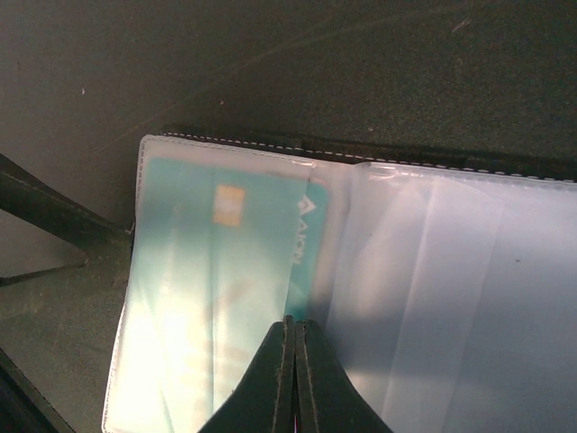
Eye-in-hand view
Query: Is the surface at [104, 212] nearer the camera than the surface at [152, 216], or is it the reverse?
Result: surface at [152, 216]
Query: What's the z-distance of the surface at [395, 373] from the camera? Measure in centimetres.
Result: 8.5
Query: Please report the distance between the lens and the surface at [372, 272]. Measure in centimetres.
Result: 8.6
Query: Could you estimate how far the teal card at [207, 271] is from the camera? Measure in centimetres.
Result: 10.1
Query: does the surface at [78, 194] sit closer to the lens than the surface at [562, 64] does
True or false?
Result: False.
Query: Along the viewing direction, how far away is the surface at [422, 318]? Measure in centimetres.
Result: 8.2
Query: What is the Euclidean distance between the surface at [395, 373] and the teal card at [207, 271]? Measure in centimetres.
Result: 5.6
